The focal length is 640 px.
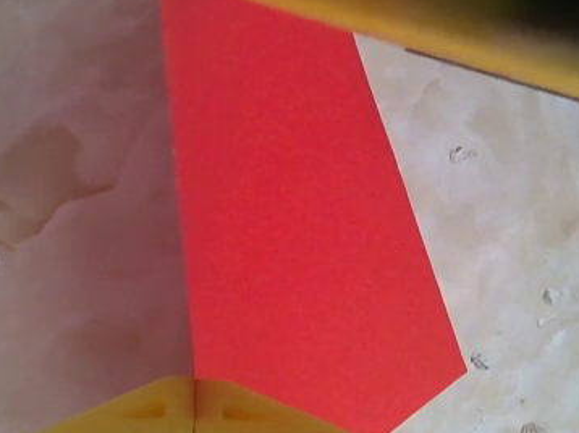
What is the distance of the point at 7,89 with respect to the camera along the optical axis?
0.17 meters

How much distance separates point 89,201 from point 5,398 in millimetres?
61

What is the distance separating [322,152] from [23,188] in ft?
0.34

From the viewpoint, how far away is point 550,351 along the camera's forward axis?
27.9 cm

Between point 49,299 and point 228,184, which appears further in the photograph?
point 228,184

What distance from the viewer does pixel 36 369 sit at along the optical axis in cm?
17.5

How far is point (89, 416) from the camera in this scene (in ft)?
0.25

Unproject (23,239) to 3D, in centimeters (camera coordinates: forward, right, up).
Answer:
(17.4, -7.6, -0.7)

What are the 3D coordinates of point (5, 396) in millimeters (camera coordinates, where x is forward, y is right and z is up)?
(171, -79, -51)

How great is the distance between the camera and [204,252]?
201 mm

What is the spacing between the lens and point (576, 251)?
11.42 inches

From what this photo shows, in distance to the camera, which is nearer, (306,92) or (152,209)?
(152,209)

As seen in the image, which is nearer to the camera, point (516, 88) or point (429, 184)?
point (429, 184)

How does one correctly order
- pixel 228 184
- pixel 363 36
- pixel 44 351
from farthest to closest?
1. pixel 363 36
2. pixel 228 184
3. pixel 44 351

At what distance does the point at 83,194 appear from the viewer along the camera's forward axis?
0.602 ft

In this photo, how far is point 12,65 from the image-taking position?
173mm

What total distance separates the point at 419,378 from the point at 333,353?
0.129ft

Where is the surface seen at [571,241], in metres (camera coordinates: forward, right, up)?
(0.289, 0.117, -0.010)

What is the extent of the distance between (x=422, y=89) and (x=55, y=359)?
165 millimetres

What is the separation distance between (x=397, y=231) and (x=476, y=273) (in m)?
0.04

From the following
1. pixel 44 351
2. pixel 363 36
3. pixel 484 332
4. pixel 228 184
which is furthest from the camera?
pixel 484 332

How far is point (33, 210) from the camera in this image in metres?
0.18
